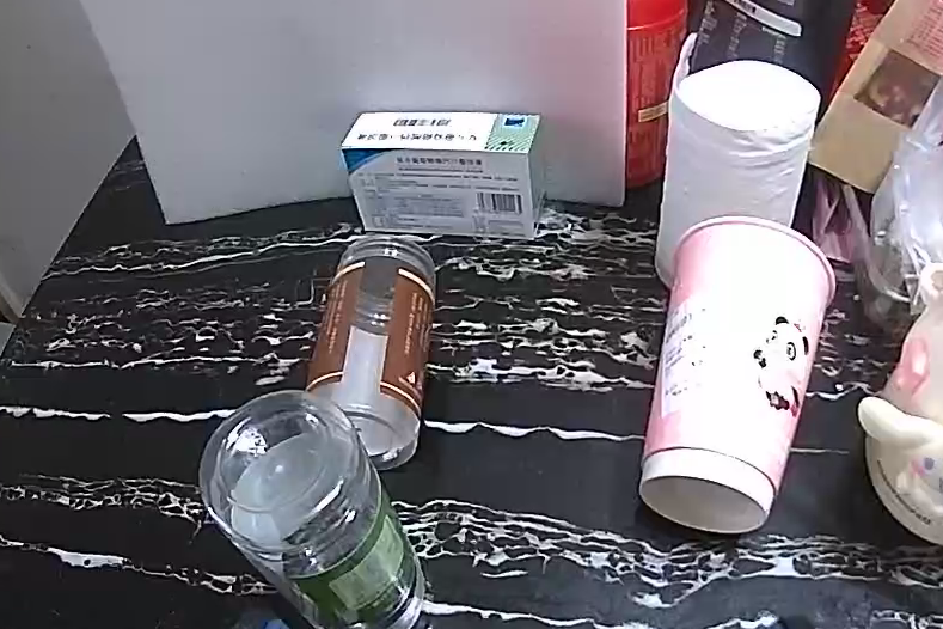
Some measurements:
Prompt: Quick one: the pink paper cup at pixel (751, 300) narrower than 90 mm? Return JSON.
Response: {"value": true}

Prompt: The pink paper cup is fixed in place; which horizontal direction should the green label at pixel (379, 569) be shifted to reach it? Return JSON.
Response: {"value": "right"}

Prompt: To place the pink paper cup at the green label, would a person move it down or up in the picture? Return JSON.
Response: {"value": "down"}

